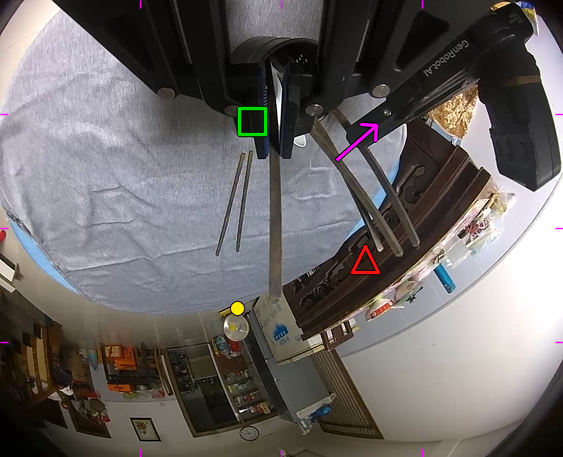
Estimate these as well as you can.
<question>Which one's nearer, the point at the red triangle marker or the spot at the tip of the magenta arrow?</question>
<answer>the spot at the tip of the magenta arrow</answer>
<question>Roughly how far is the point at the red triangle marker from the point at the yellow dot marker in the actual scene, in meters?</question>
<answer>2.404 m</answer>
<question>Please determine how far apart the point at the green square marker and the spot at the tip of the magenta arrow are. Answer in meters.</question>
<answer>0.091 m</answer>
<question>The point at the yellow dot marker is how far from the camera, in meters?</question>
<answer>2.583 m</answer>
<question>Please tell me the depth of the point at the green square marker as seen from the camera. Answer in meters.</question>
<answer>0.090 m</answer>
